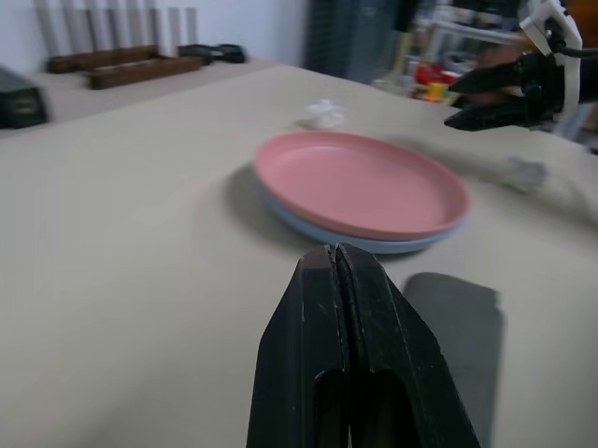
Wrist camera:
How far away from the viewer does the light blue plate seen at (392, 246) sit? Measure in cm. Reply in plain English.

That's 26.2 cm.

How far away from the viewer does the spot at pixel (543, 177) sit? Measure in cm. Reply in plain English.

That's 43.2 cm.

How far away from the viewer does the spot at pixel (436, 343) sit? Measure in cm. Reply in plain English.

That's 6.4 cm.

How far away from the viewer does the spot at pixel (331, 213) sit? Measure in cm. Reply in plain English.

That's 30.2 cm.

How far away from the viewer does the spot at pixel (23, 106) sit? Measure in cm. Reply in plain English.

That's 39.2 cm.

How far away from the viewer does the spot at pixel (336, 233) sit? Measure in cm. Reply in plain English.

That's 25.9 cm.

